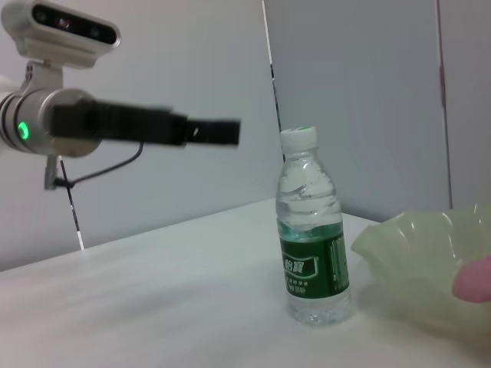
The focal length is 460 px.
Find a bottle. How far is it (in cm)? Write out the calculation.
Position in the image: (314, 227)
Edges: (299, 128), (321, 324)
Apparent size = √((321 - 299)² + (324 - 128)²) = 197 px
Actual size ≈ 17.9 cm
Distance from the camera = focal length · actual size / apparent size = 460 · 17.9 / 197 = 41.8 cm
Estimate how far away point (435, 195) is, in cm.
59.6
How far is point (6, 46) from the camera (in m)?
0.710
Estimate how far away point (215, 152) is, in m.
0.867
